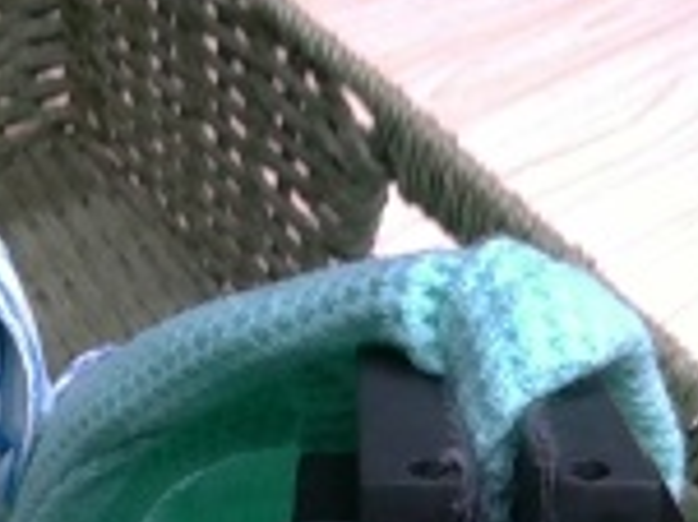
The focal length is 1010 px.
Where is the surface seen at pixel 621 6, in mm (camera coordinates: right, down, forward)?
(129, -119, 479)

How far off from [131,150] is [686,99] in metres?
0.243

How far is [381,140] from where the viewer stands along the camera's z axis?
206 mm

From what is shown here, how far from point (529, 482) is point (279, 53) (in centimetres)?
16.2

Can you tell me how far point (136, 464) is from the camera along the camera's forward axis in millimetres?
125

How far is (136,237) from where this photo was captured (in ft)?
1.068

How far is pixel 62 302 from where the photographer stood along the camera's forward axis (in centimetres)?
30.3

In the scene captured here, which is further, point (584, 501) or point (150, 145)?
point (150, 145)

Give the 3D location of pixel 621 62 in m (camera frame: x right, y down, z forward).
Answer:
(0.120, -0.087, 0.446)

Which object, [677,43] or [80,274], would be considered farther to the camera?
[677,43]

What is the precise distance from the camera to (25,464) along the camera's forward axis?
0.127 metres

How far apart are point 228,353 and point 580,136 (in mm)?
318

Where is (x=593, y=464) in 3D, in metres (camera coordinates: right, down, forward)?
(0.020, 0.016, 0.079)

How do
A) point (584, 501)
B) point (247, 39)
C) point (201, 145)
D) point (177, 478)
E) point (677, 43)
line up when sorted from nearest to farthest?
point (584, 501)
point (177, 478)
point (247, 39)
point (201, 145)
point (677, 43)

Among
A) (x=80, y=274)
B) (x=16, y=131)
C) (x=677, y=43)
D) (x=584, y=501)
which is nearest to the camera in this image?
(x=584, y=501)

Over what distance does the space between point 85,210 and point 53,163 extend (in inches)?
0.96

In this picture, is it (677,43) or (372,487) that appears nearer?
(372,487)

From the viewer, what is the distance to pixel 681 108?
1.405ft

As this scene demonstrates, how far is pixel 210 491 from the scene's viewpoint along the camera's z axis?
137 mm

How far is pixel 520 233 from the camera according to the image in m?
0.183

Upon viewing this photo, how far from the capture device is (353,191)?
224 millimetres

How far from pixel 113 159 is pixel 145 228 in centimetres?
2.9
